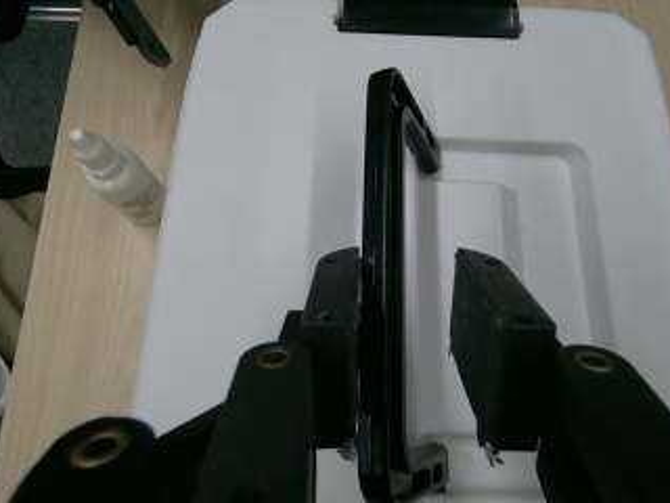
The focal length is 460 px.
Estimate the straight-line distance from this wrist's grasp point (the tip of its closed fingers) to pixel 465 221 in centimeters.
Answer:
4.8

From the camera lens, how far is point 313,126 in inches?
6.48

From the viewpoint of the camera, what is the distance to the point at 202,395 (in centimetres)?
12.1

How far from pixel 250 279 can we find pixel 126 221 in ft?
0.66

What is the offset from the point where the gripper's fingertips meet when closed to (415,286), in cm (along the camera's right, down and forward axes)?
(0.8, 0.4, 2.0)

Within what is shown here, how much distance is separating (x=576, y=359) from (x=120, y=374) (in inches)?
10.71

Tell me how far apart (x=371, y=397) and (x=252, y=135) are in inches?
4.39

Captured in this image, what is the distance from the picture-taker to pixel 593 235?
14.8 centimetres

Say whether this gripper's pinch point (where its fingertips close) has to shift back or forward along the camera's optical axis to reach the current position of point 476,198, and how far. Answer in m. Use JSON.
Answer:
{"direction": "forward", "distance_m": 0.040}

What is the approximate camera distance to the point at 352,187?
0.15m

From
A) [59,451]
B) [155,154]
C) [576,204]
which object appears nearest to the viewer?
[59,451]

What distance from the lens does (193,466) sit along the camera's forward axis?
0.06 metres

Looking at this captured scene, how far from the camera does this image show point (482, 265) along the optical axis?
89 millimetres

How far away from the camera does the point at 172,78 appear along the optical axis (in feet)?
1.11

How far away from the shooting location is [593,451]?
0.168 ft

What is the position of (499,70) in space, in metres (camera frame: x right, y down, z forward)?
(0.063, -0.069, 0.170)

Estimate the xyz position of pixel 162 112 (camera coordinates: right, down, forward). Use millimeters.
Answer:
(-122, -99, 331)

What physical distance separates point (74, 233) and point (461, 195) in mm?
261

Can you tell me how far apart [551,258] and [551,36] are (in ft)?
0.30

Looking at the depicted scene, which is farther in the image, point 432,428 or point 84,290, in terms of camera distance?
point 84,290

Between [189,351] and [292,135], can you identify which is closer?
[189,351]

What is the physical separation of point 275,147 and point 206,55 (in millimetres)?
49

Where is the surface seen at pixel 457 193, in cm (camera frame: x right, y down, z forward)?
(4.2, -2.0, 15.3)

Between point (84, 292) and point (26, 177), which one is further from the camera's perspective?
point (26, 177)

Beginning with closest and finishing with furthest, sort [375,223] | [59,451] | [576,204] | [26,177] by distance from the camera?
1. [59,451]
2. [375,223]
3. [576,204]
4. [26,177]

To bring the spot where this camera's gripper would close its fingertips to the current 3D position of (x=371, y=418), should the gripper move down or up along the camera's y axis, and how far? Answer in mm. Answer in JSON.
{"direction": "down", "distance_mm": 24}

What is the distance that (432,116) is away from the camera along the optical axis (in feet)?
0.54
